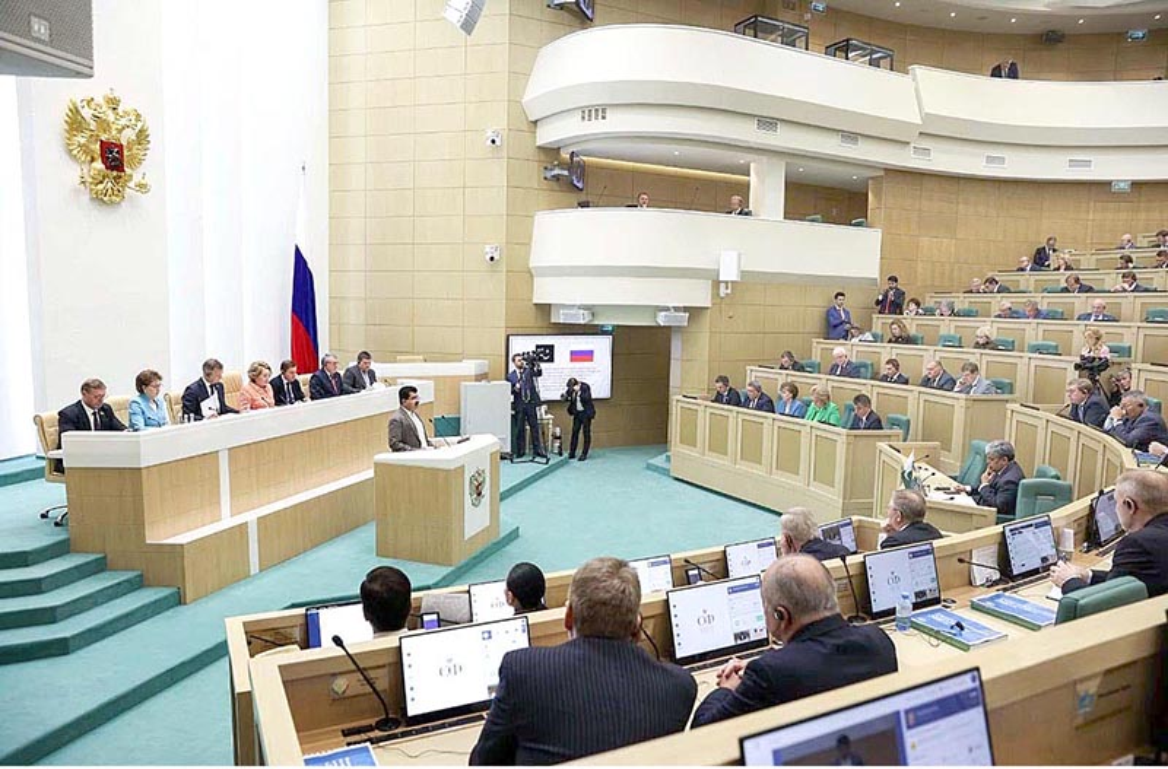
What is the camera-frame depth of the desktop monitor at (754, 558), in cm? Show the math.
Opposite edges: (725, 563), (777, 554)
Actual span parallel to the image plane ≈ 26.0 cm
Span in the image = sqrt((777 - 725)^2 + (563 - 554)^2) = 53 px
Focal length ≈ 800 px
Depth = focal length * actual span / span in the image = 800 * 26.0 / 53 = 392.5 cm
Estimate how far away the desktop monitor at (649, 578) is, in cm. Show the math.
Opposite edges: (631, 566), (671, 557)
Actual span parallel to the image plane ≈ 18.8 cm
Span in the image = sqrt((671 - 631)^2 + (566 - 557)^2) = 41 px
Depth = focal length * actual span / span in the image = 800 * 18.8 / 41 = 366.8 cm
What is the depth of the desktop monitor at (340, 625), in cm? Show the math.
Opposite edges: (306, 633), (370, 625)
Actual span parallel to the image plane ≈ 24.9 cm
Span in the image = sqrt((370 - 306)^2 + (633 - 625)^2) = 64 px
Depth = focal length * actual span / span in the image = 800 * 24.9 / 64 = 311.2 cm
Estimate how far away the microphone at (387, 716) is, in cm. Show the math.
Opposite edges: (331, 637), (393, 730)
Actual span parallel to the image plane ≈ 35.9 cm
Span in the image = sqrt((393 - 331)^2 + (730 - 637)^2) = 112 px
Depth = focal length * actual span / span in the image = 800 * 35.9 / 112 = 256.4 cm
